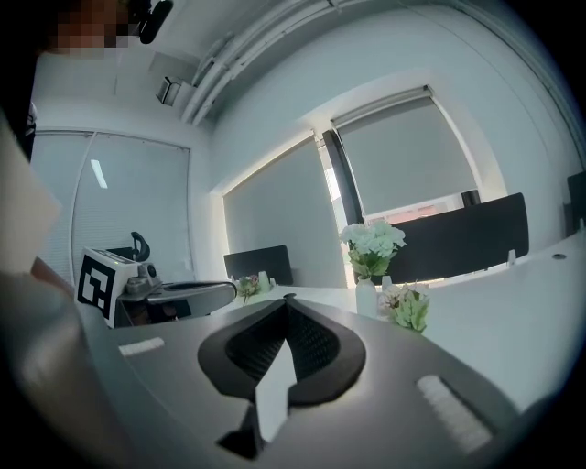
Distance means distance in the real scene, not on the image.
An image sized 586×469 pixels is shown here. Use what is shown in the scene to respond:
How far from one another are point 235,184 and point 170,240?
2.896 ft

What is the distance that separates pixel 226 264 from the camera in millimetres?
1210

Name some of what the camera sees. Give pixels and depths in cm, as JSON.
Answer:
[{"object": "small white vase", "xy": [366, 298], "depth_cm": 32.7}]

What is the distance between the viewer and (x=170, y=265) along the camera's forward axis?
1.09m

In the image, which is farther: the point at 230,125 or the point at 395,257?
the point at 230,125

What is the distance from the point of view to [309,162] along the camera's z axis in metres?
0.86

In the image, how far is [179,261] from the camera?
45.16 inches

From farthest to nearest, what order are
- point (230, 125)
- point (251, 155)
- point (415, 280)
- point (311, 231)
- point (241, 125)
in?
point (230, 125) → point (241, 125) → point (251, 155) → point (311, 231) → point (415, 280)

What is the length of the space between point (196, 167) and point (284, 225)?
4.347 ft

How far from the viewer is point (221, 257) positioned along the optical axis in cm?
142.5

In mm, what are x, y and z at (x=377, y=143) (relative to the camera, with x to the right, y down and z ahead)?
(501, -511, 638)

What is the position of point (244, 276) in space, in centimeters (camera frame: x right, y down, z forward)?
(-36.4, 35.2, 104.2)

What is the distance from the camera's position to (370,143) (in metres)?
0.66

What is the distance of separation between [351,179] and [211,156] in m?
1.65

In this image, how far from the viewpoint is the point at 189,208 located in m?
1.26

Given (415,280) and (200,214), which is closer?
(415,280)

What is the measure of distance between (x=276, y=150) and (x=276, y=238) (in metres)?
0.70

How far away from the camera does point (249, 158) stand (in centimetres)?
103.6
